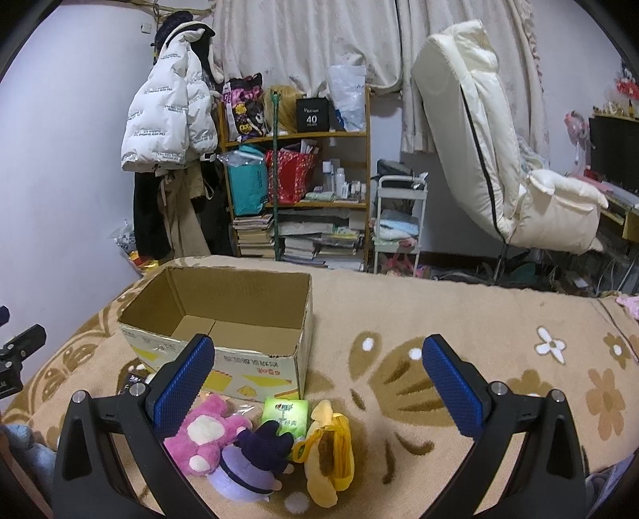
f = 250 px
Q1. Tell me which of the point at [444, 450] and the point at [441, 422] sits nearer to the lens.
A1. The point at [444, 450]

